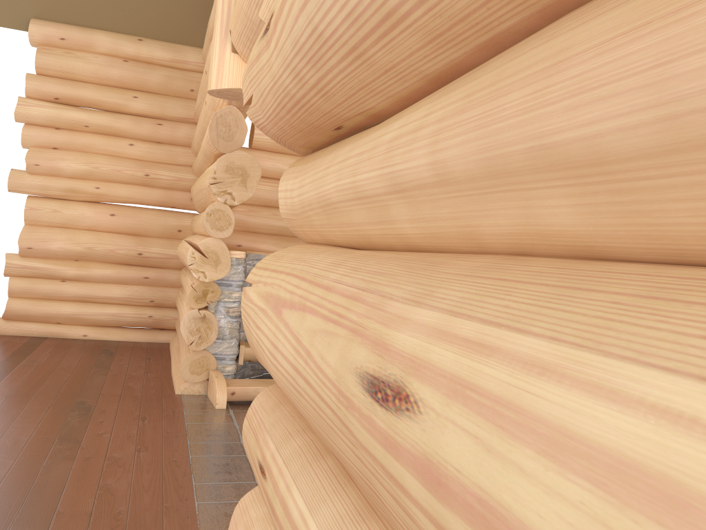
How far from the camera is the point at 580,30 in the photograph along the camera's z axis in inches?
26.1

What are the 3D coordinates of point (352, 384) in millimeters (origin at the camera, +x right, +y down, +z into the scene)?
(0, 165, 841)

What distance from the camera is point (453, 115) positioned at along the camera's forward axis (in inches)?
35.7

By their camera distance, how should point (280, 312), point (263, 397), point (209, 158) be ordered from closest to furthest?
point (280, 312), point (263, 397), point (209, 158)

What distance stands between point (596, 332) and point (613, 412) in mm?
87

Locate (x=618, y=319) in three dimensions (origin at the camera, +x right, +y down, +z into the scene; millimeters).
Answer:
(208, 42, 479)

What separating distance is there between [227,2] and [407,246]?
3.38 m

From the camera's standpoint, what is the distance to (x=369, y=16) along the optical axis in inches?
42.4

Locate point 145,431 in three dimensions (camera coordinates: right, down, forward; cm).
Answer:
(-168, 135, 497)

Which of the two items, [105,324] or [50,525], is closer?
[50,525]

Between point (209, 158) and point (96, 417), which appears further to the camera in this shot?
point (209, 158)

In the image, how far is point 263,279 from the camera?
1748mm

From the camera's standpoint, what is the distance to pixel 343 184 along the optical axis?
1392mm

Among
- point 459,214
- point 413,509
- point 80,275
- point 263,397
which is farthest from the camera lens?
point 80,275

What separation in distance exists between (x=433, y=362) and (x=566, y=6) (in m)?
0.49

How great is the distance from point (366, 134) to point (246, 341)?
6013 mm

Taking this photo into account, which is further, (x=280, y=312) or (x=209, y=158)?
(x=209, y=158)

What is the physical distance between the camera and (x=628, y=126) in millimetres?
547

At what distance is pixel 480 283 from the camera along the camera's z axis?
722 mm

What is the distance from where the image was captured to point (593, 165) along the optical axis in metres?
0.61

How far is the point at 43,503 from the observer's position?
353 centimetres

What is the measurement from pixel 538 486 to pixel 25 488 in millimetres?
4063

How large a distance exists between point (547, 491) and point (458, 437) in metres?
0.13
